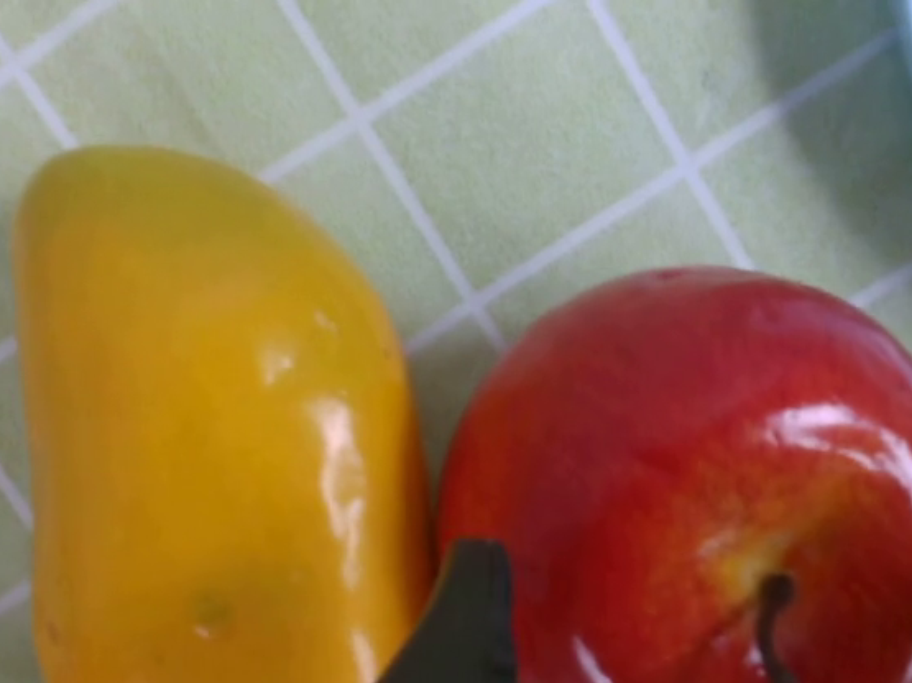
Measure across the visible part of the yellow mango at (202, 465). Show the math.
Physical span ≈ 5.9 cm
Endpoints: (33, 475), (420, 454)
Span in pixels = √((420 − 33)² + (475 − 454)²) = 388 px
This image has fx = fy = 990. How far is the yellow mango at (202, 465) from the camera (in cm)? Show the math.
Depth = focal length × physical span / span in pixels = 990 × 5.9 / 388 = 15.1 cm
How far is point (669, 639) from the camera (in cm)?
13.0
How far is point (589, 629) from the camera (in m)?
0.13
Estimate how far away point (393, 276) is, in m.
0.19
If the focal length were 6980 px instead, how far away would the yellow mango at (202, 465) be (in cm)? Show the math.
Depth = focal length × physical span / span in pixels = 6980 × 5.9 / 388 = 106.1 cm
